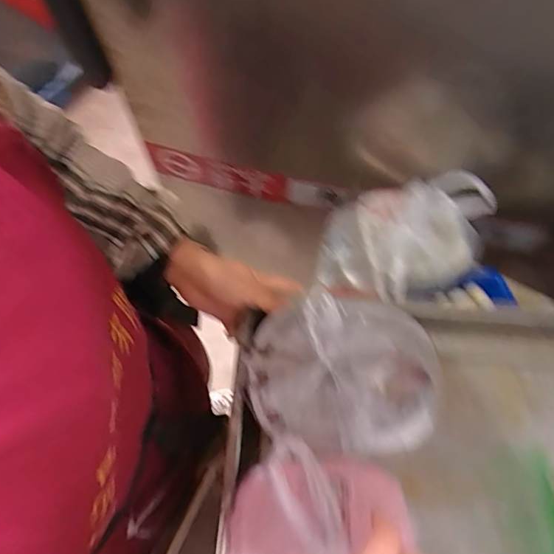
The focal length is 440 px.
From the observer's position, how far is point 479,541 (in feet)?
1.293

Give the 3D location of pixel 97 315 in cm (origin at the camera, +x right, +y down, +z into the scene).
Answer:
(-12.5, 2.7, 31.2)

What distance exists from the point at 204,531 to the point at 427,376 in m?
0.296

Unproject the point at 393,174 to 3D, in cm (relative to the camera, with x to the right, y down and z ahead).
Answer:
(16.4, -14.5, 62.5)

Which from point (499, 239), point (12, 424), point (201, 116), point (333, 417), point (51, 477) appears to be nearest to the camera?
point (12, 424)

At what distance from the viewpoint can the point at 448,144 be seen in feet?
2.279

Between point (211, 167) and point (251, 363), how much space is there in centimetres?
38.0

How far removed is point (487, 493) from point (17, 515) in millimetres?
383

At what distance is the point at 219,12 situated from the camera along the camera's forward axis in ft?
1.581

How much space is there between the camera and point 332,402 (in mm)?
392

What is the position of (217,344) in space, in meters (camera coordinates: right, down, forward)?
(-0.152, 0.174, 1.148)

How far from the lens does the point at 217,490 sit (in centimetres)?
49.0

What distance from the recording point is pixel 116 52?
53.9 centimetres

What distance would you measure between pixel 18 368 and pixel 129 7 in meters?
0.411

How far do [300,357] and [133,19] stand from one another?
0.398m

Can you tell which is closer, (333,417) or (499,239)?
(333,417)

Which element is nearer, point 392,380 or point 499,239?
point 392,380

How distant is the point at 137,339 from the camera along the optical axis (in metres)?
0.366

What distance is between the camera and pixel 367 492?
14.20 inches

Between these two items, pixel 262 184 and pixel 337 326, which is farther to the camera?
pixel 262 184

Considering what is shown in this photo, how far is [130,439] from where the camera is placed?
1.148 feet

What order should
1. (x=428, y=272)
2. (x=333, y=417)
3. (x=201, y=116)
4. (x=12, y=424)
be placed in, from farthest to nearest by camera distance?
1. (x=201, y=116)
2. (x=428, y=272)
3. (x=333, y=417)
4. (x=12, y=424)

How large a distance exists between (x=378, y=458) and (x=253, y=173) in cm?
44.0
